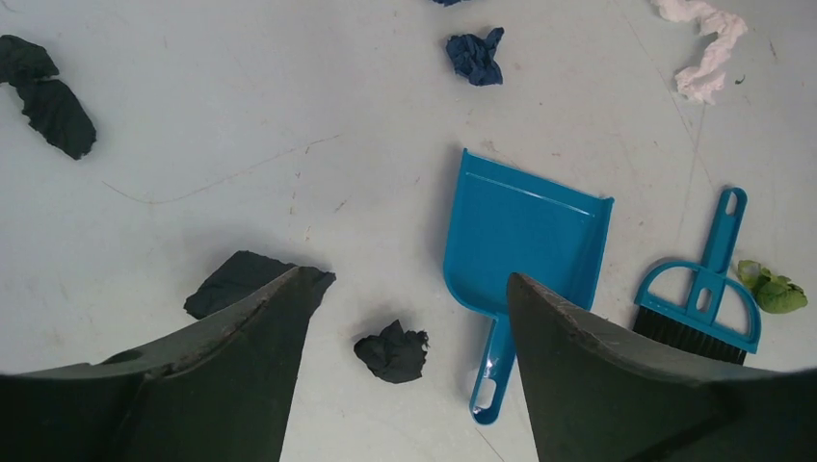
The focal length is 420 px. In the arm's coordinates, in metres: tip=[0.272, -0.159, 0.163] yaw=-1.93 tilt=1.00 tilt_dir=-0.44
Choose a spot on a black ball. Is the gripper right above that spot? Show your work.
Black ball: at (392, 351)
Going straight down, the gripper lands at: (379, 281)
Error right in the picture: about 0.007 m
Error up in the picture: about -0.045 m
Picture right, in the arm's axes = (cos(yaw), sin(yaw)) = (cos(-1.93), sin(-1.93)) = (-0.352, -0.936)
Picture up, in the arm's axes = (-sin(yaw), cos(yaw)) = (0.936, -0.352)
Move = error right * picture right + error up * picture up = 0.007 * (-0.352, -0.936) + (-0.045) * (0.936, -0.352) = (-0.045, 0.009) m
Target = tip + move = (0.272, -0.159) + (-0.045, 0.009) = (0.227, -0.150) m
Length of the move = sqrt((-0.045)^2 + 0.009^2) = 0.046 m
Lined up (within 0.02 m)? 0.046 >= 0.02, so no
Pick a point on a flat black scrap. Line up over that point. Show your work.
Flat black scrap: at (231, 284)
Going straight down, the gripper lands at: (379, 281)
Error right in the picture: about -0.095 m
Error up in the picture: about -0.001 m
Picture right, in the arm's axes = (cos(yaw), sin(yaw)) = (cos(-1.93), sin(-1.93)) = (-0.352, -0.936)
Picture up, in the arm's axes = (-sin(yaw), cos(yaw)) = (0.936, -0.352)
Move = error right * picture right + error up * picture up = -0.095 * (-0.352, -0.936) + (-0.001) * (0.936, -0.352) = (0.033, 0.089) m
Target = tip + move = (0.272, -0.159) + (0.033, 0.089) = (0.305, -0.070) m
Length of the move = sqrt(0.033^2 + 0.089^2) = 0.095 m
Lined up before the move (within 0.02 m)? 0.095 >= 0.02, so no
